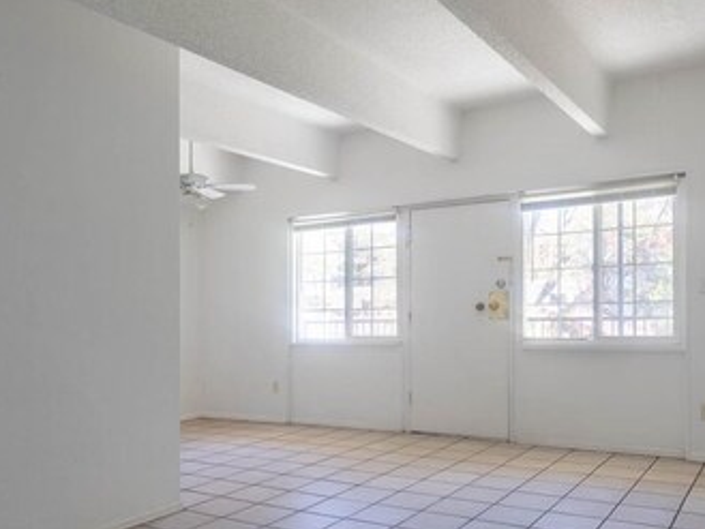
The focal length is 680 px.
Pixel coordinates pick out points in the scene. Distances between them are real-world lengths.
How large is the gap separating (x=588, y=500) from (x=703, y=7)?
9.47 feet

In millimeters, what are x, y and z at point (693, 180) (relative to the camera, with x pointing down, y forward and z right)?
(-578, 4970, 2433)

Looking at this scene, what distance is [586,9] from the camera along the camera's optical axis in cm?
409

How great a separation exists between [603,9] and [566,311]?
230 centimetres

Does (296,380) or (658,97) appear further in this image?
(296,380)

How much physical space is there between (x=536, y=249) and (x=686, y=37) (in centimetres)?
184

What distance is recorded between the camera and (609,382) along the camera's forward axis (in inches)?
203

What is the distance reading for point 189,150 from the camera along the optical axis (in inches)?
271

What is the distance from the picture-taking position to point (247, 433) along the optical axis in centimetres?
627

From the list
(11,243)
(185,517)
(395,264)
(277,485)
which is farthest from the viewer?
(395,264)

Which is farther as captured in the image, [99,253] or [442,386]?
[442,386]

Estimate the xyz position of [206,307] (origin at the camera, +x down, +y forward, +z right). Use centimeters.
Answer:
(49, 746, -160)

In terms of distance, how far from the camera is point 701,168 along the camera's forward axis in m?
4.94

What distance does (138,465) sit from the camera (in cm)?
349

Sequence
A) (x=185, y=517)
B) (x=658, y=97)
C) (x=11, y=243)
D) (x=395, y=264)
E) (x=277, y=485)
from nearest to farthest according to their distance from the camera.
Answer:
1. (x=11, y=243)
2. (x=185, y=517)
3. (x=277, y=485)
4. (x=658, y=97)
5. (x=395, y=264)

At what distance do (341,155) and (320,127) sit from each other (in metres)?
0.39

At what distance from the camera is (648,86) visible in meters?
5.17

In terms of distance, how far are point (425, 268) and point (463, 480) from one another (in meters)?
2.29

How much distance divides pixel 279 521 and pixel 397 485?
1.00 metres

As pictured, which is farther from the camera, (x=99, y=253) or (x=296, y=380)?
(x=296, y=380)

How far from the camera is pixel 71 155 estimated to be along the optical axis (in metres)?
3.29

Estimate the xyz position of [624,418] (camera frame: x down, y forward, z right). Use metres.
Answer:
(1.18, 5.08, 2.06)

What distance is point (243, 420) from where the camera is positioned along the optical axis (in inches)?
279
